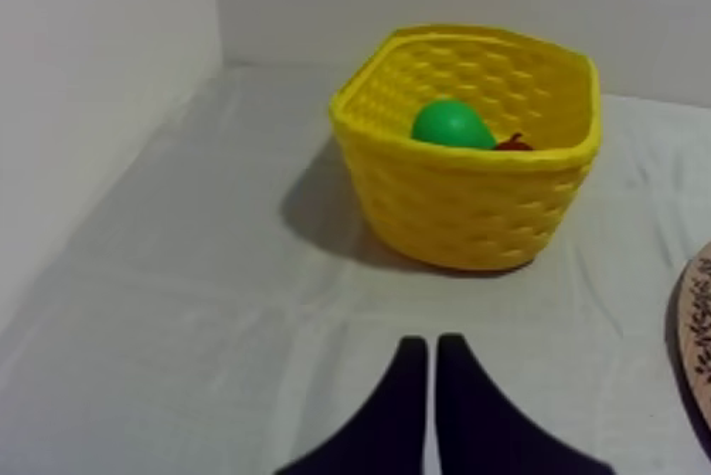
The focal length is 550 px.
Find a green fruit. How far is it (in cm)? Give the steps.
Position in the image: (446, 125)
Opposite edges: (415, 121), (484, 125)
Size in the image = sqrt((484 - 415)^2 + (125 - 121)^2) = 69 px
Actual size ≈ 5.7 cm
Distance from the camera = focal length * actual size / size in the image = 550 * 5.7 / 69 = 45.4 cm
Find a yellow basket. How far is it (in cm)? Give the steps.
Position in the image: (463, 206)
Opposite edges: (342, 148), (598, 148)
Size in the image = 598 - 342 = 256 px
Actual size ≈ 16.6 cm
Distance from the camera = focal length * actual size / size in the image = 550 * 16.6 / 256 = 35.7 cm
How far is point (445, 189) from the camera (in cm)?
33.7
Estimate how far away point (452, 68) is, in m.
0.509
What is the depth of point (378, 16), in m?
0.635
